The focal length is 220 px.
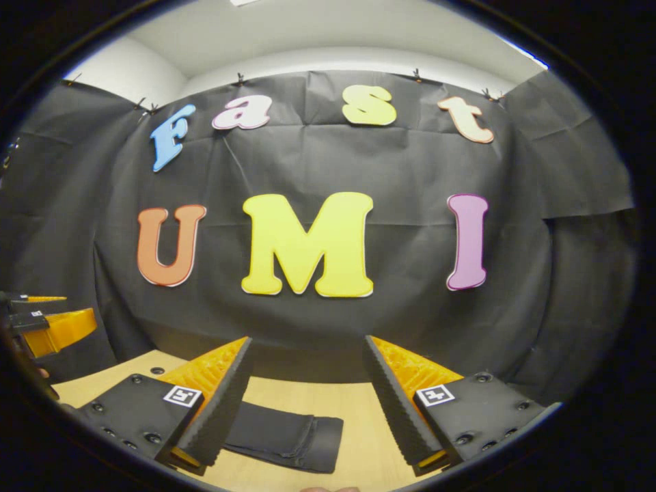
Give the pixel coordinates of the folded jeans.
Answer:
(287, 434)

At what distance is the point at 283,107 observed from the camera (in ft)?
2.30

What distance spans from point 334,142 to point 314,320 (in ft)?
2.15

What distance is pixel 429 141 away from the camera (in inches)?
26.81

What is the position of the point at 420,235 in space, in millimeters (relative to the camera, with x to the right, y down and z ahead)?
(278, -37, 618)

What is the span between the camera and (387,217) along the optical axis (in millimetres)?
629

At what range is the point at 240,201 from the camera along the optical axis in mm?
640

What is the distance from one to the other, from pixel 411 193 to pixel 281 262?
18.32 inches

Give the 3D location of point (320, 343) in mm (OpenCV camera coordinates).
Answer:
(-19, 337, 611)

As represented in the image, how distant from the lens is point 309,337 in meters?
0.61

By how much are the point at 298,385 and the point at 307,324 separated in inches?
11.72

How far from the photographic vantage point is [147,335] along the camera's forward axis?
648 mm

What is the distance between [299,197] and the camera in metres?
0.64

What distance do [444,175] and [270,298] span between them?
2.391 ft

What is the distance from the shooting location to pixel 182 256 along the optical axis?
2.101 ft
